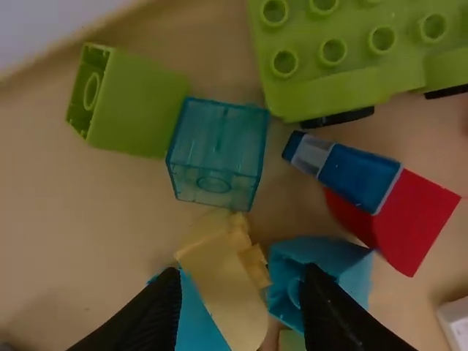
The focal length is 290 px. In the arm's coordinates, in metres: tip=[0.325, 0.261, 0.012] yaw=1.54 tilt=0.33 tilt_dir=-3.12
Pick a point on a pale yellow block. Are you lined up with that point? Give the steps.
Pale yellow block: at (226, 289)
Where the gripper would land: (242, 273)
Offset right in the image ≈ -0.006 m
Offset up in the image ≈ -0.006 m
Image right, in the arm's axes = (cos(yaw), sin(yaw)) = (cos(1.54), sin(1.54)) = (0.031, 1.000)
Image up, in the arm's axes = (-sin(yaw), cos(yaw)) = (-1.000, 0.031)
Move = offset right · image right + offset up · image up = -0.006 · (0.031, 1.000) + (-0.006) · (-1.000, 0.031) = (0.006, -0.006) m
Target = tip + move = (0.325, 0.261) + (0.006, -0.006) = (0.331, 0.255) m
Distance to move = √(0.006² + (-0.006)²) = 0.008 m
Lined up (within 0.02 m)? 0.008 < 0.02, so yes
